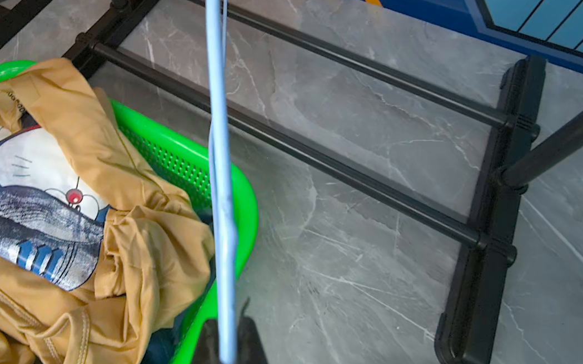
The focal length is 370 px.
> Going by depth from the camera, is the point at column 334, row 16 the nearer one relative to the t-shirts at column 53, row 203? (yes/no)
no
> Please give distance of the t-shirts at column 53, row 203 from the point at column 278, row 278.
approx. 24.4 cm
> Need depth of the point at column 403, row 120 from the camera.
approx. 52.8 cm
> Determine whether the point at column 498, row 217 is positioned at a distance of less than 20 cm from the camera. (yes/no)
no
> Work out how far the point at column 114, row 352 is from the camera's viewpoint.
approx. 29.2 cm
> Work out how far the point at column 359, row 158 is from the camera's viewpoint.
approx. 49.9 cm
